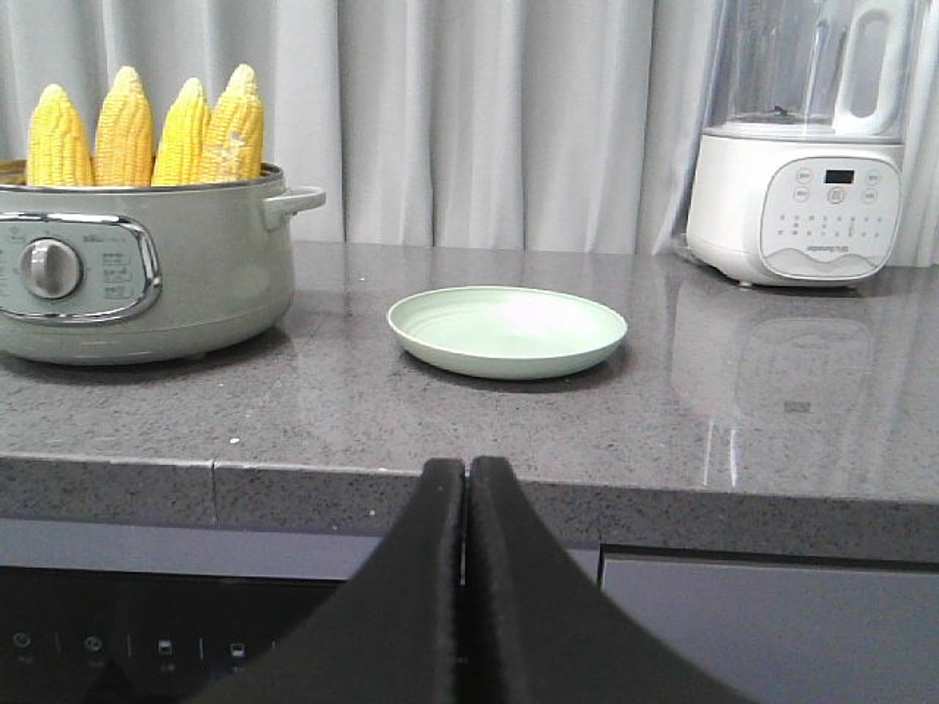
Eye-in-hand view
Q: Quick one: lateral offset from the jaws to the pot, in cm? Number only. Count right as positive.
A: -22.7
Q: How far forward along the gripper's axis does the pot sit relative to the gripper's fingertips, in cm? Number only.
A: 36.2
